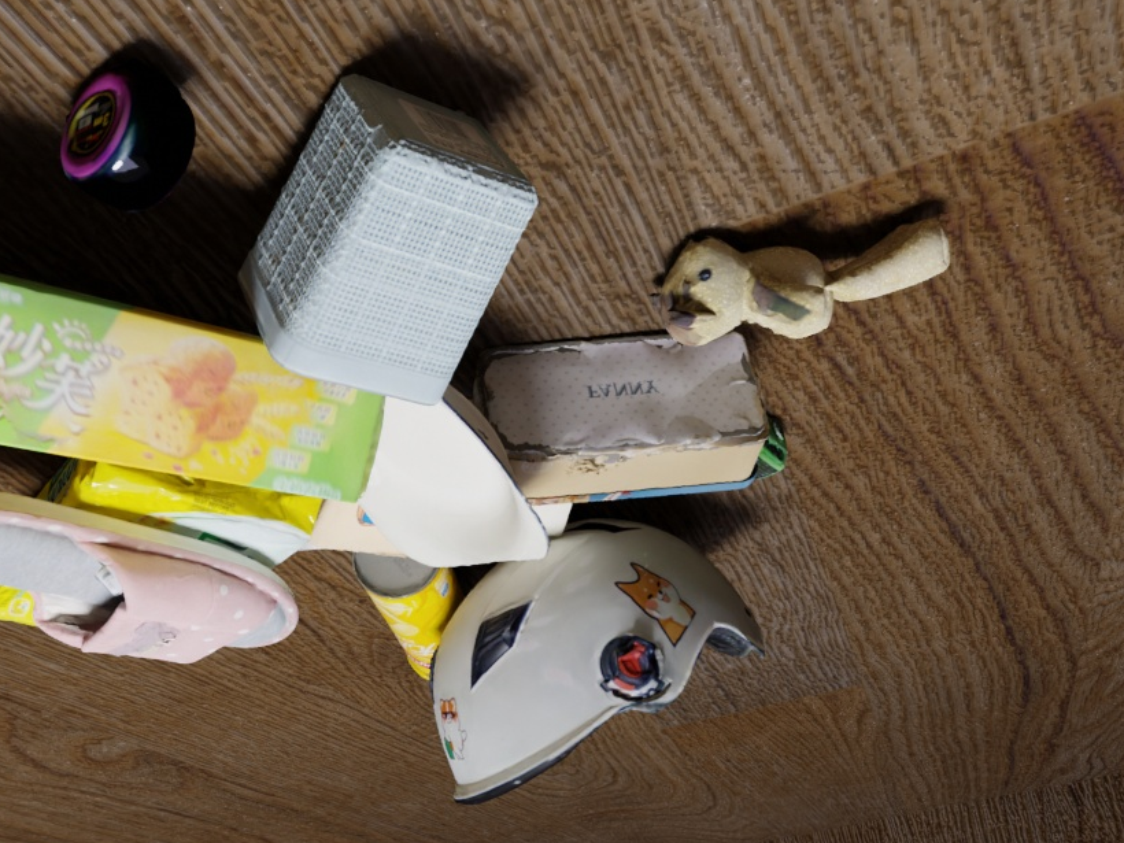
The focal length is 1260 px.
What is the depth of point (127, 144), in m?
0.513
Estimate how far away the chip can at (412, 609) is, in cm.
102.5
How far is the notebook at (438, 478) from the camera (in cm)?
86.1
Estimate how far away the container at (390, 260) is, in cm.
56.5
